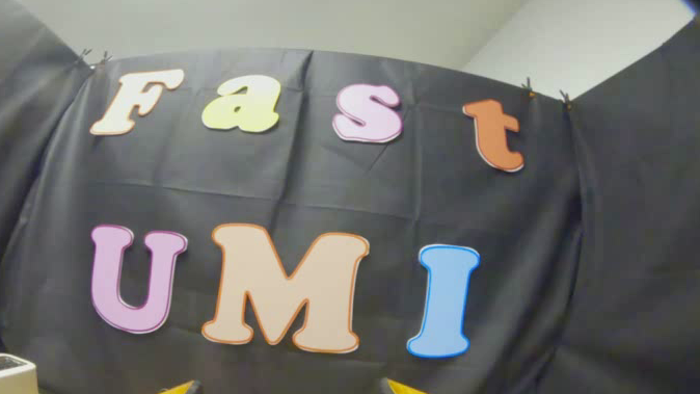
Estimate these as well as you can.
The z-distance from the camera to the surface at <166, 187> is 80 cm.
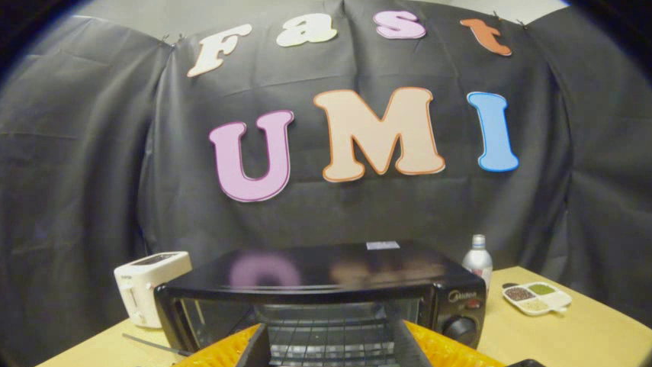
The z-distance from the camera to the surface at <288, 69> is 78 cm.
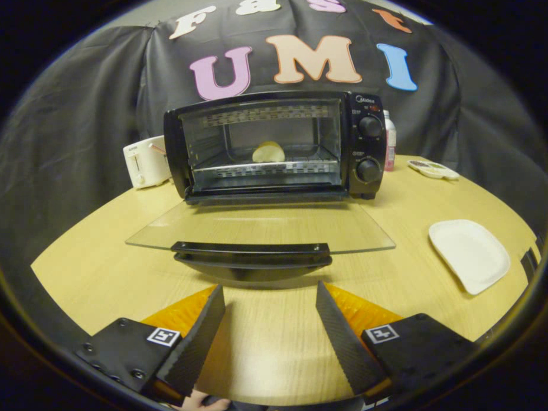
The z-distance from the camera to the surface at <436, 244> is 17 cm.
